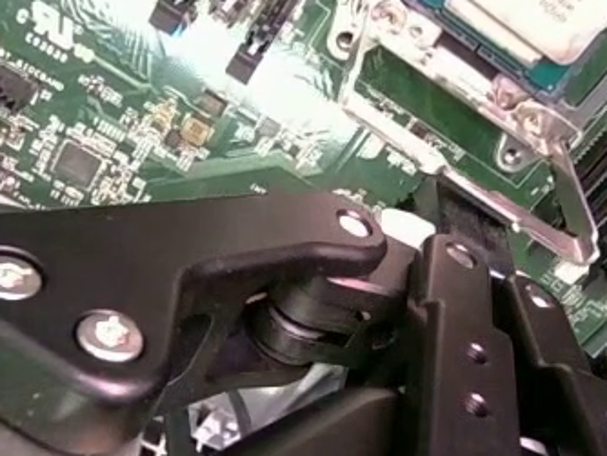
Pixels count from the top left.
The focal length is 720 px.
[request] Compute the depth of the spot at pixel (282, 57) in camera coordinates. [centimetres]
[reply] ~19.5 centimetres.
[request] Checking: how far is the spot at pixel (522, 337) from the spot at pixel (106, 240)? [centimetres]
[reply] ~6.6 centimetres.
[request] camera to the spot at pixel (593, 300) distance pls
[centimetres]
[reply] ~22.0 centimetres.
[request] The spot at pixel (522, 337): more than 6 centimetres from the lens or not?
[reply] Yes.
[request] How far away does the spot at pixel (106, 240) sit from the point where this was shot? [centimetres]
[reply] ~9.0 centimetres.
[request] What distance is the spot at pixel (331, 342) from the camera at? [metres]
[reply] ~0.116 metres.
